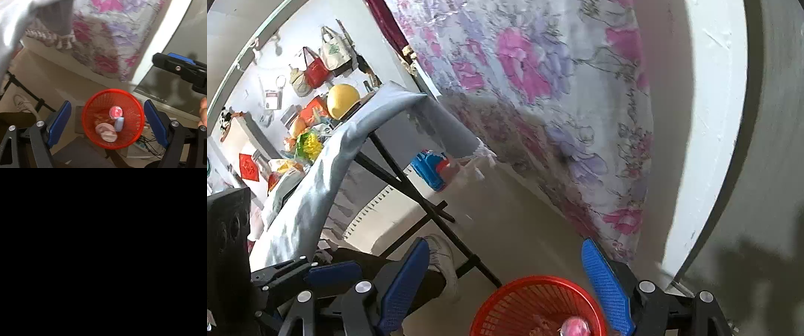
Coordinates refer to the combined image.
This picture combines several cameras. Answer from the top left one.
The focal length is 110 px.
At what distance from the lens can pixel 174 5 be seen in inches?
7.89

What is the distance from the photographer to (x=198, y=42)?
0.822 feet

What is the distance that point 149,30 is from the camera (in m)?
0.265

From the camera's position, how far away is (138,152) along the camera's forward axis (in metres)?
0.554

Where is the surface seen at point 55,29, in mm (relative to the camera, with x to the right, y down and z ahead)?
(-123, -136, 232)

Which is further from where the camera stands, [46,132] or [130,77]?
[130,77]

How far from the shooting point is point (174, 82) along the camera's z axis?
1.640ft

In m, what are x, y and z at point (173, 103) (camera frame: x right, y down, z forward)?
(0.504, 0.156, 0.659)

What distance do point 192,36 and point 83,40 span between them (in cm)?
41.7

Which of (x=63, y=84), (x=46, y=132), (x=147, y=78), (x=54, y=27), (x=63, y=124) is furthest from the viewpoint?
(x=63, y=84)

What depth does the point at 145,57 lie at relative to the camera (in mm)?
427

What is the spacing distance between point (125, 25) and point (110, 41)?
0.273 feet

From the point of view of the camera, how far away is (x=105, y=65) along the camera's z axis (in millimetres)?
438

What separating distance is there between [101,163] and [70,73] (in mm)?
823

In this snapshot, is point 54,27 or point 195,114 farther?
point 195,114

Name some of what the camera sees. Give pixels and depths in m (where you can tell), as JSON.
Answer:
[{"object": "shoe", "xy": [23, 102], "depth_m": 0.524}, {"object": "red mesh basket", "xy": [90, 129]}, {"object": "blue face mask", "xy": [119, 123], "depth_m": 0.475}, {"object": "pale crumpled mask", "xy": [106, 133], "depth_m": 0.434}, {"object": "floral-covered mattress", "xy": [116, 13], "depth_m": 0.250}]

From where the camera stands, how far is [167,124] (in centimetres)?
7.4

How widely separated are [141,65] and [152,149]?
0.536m
